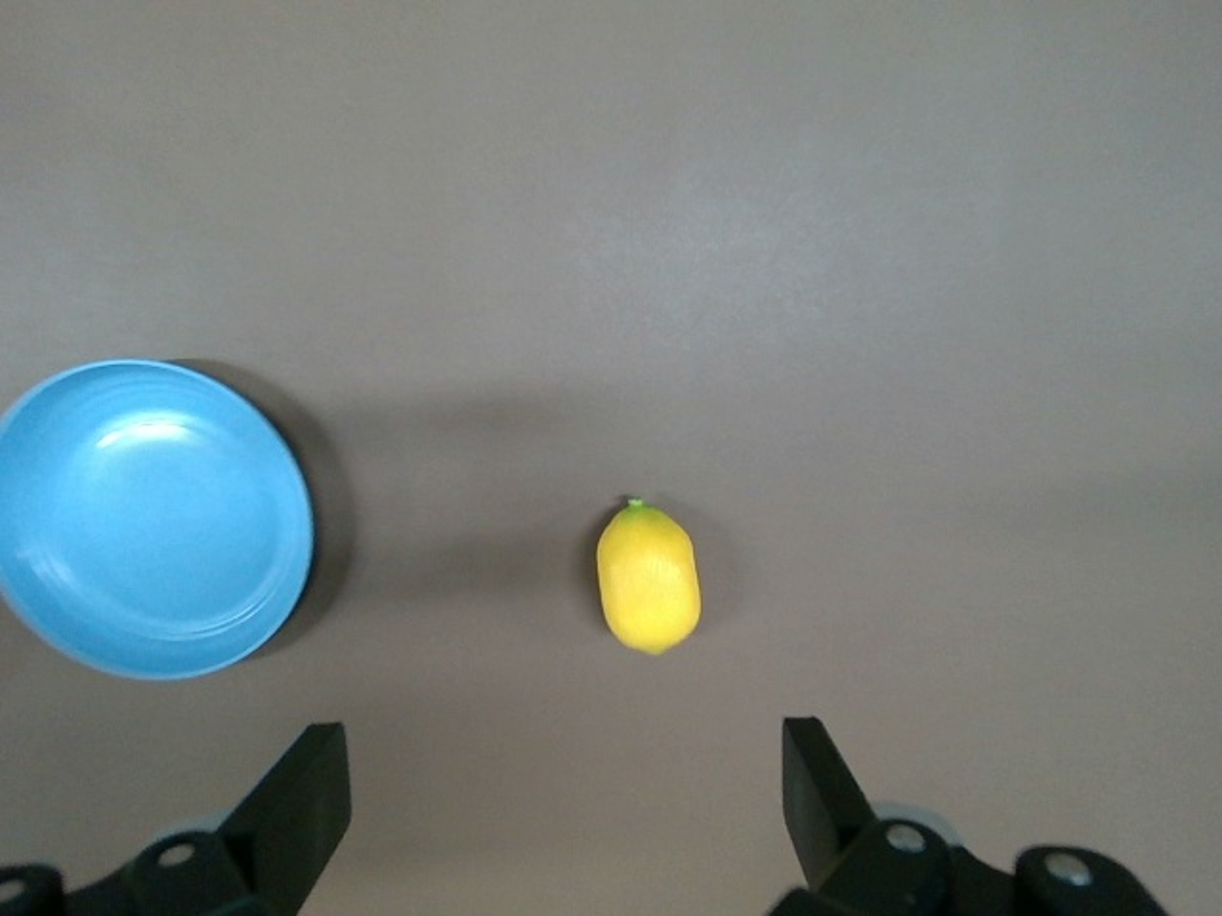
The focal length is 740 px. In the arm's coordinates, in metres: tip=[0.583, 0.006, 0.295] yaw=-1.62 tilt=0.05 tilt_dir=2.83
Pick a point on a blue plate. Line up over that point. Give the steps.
Blue plate: at (159, 525)
Going straight down, the gripper lands at: (599, 475)
Gap right in the picture ≈ -0.280 m
Gap up in the picture ≈ -0.026 m
Picture right, in the arm's axes = (cos(yaw), sin(yaw)) = (cos(-1.62), sin(-1.62)) = (-0.049, -0.999)
Picture up, in the arm's axes = (-sin(yaw), cos(yaw)) = (0.999, -0.049)
Move = gap right × picture right + gap up × picture up = -0.280 × (-0.049, -0.999) + (-0.026) × (0.999, -0.049) = (-0.012, 0.281) m
Target = tip + move = (0.583, 0.006) + (-0.012, 0.281) = (0.571, 0.287) m
Distance to move = √((-0.012)² + 0.281²) = 0.281 m
Lined up before the move (within 0.02 m)? 0.281 ≥ 0.02, so no
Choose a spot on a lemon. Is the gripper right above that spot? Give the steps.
Lemon: at (646, 558)
Going straight down, the gripper lands at: (599, 475)
Gap right in the picture ≈ 0.027 m
Gap up in the picture ≈ -0.038 m
Picture right, in the arm's axes = (cos(yaw), sin(yaw)) = (cos(-1.62), sin(-1.62)) = (-0.049, -0.999)
Picture up, in the arm's axes = (-sin(yaw), cos(yaw)) = (0.999, -0.049)
Move = gap right × picture right + gap up × picture up = 0.027 × (-0.049, -0.999) + (-0.038) × (0.999, -0.049) = (-0.039, -0.025) m
Target = tip + move = (0.583, 0.006) + (-0.039, -0.025) = (0.544, -0.019) m
Distance to move = √((-0.039)² + (-0.025)²) = 0.046 m
Lined up (within 0.02 m)? 0.046 ≥ 0.02, so no
